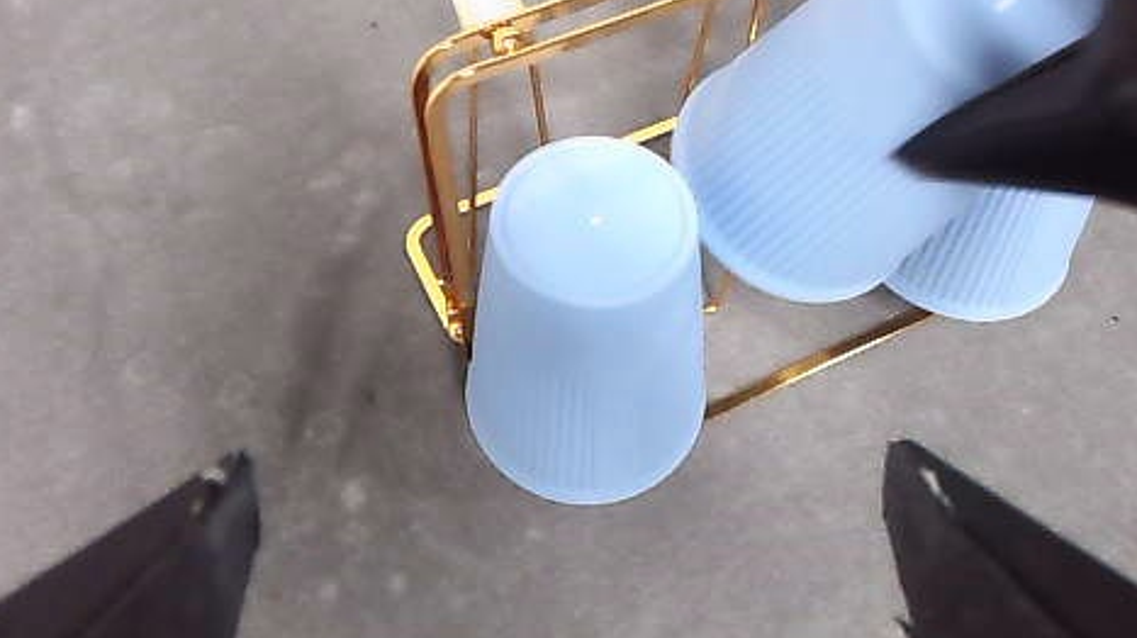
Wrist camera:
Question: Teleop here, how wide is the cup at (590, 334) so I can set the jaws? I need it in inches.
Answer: around 2.5 inches

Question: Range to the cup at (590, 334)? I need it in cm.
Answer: around 28.5 centimeters

